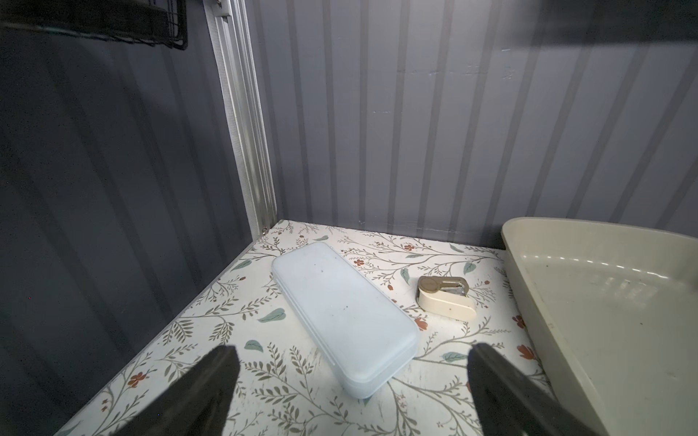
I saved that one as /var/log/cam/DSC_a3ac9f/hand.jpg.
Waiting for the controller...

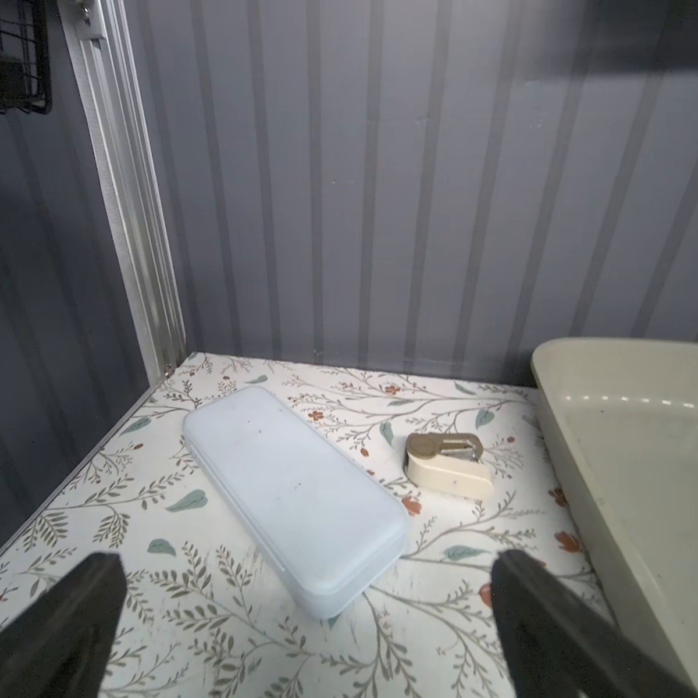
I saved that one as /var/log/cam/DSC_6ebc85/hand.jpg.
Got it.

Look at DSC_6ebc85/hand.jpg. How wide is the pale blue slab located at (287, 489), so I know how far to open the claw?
about 9 cm
